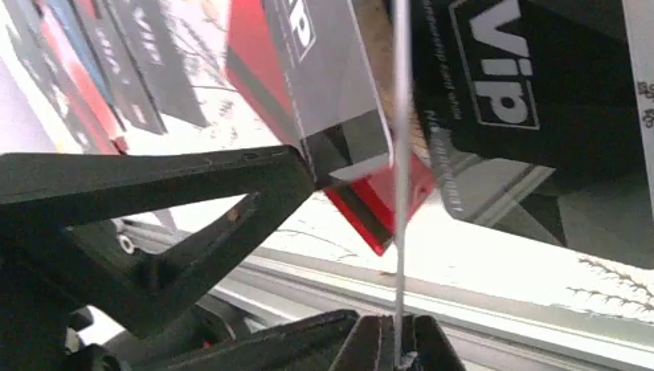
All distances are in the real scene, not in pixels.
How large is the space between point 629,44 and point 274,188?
0.319 ft

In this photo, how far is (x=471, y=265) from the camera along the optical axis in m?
0.145

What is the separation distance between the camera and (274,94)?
182 mm

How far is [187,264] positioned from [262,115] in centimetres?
5.7

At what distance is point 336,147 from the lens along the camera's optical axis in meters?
0.141

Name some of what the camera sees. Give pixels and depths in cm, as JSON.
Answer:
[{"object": "thin card", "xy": [397, 88], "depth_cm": 12.9}]

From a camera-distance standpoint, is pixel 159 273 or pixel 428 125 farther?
pixel 159 273

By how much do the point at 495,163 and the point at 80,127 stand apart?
1.399 feet

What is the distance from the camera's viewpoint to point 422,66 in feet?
0.395

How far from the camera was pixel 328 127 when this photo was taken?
5.47 inches

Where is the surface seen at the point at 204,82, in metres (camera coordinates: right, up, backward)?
(-0.047, 0.040, -0.225)

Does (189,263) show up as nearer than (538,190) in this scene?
No

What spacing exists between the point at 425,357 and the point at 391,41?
72 millimetres

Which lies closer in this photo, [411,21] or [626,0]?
[626,0]

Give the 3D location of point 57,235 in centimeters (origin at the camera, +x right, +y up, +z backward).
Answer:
(-6.6, -1.2, -15.1)

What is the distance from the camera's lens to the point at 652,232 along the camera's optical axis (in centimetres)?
9.5

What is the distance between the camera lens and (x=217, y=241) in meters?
0.164

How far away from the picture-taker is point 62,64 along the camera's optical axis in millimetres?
404
